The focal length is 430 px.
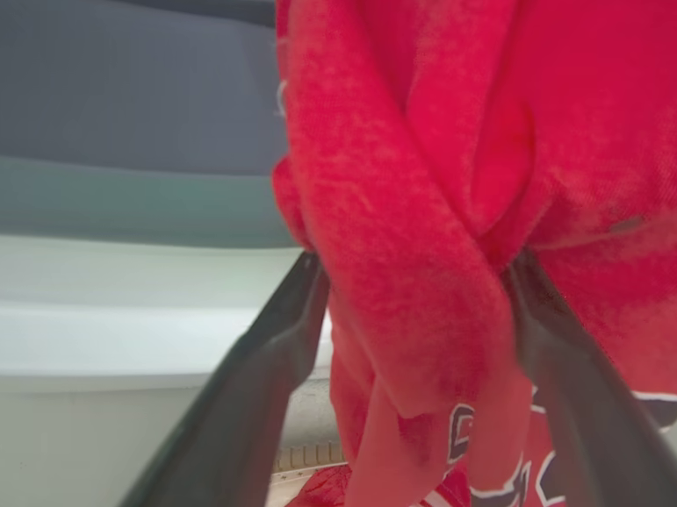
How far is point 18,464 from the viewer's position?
0.40 meters

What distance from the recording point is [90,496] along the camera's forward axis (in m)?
0.38

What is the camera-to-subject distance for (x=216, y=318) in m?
0.18

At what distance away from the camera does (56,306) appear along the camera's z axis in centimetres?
16.7

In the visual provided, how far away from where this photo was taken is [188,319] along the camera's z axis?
6.90 inches

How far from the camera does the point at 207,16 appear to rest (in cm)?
11.6

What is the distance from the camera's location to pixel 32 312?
16.8 cm

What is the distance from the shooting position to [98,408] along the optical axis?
40.5cm
